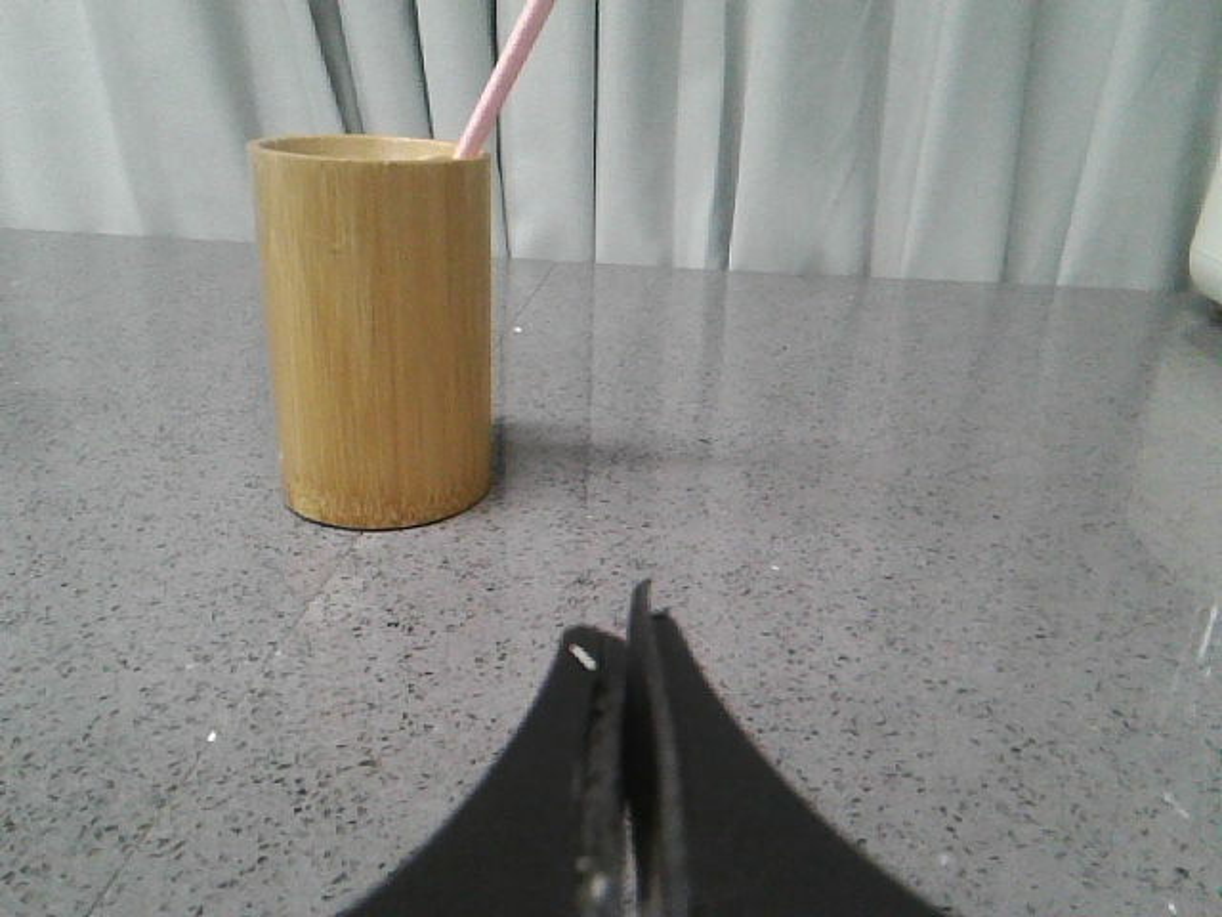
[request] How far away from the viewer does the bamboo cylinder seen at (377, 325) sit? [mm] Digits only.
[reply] 314
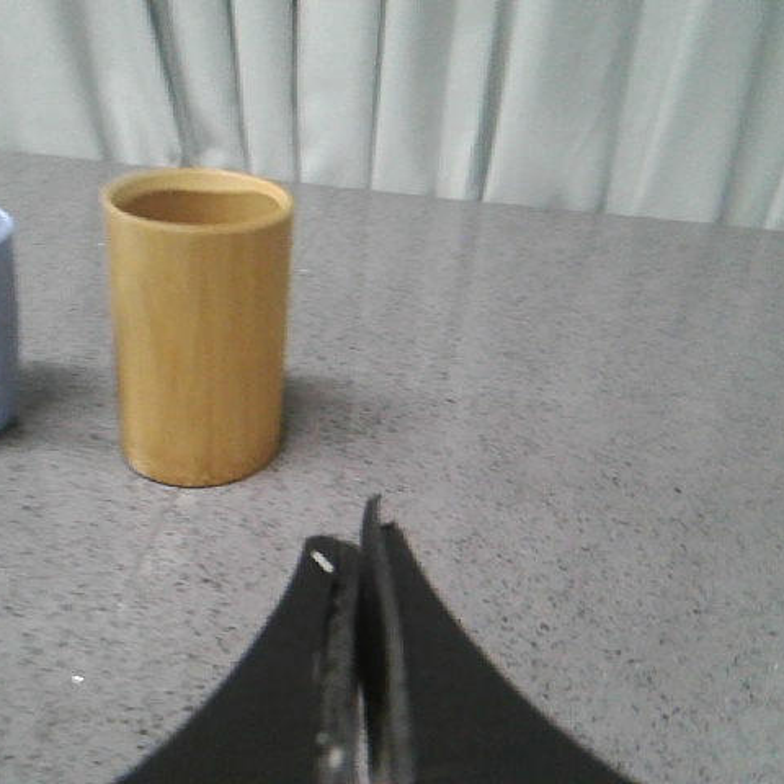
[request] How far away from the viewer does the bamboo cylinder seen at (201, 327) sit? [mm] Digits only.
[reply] 337
